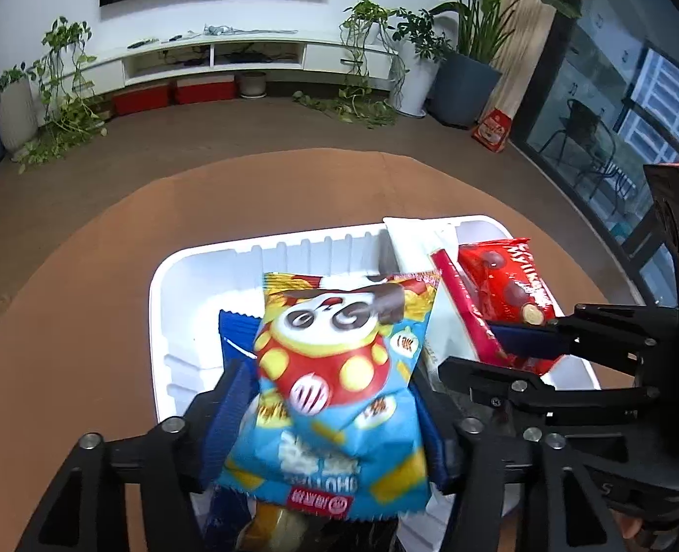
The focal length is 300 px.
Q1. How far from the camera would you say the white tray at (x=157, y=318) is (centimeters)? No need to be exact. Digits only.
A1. 16

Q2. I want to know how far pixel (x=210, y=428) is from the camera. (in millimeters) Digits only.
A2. 69

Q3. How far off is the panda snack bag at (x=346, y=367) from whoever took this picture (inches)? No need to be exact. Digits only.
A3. 4

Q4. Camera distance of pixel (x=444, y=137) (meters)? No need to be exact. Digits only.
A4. 1.66

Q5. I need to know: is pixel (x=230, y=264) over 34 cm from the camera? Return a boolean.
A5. False

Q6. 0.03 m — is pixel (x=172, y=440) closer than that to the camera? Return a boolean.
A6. False

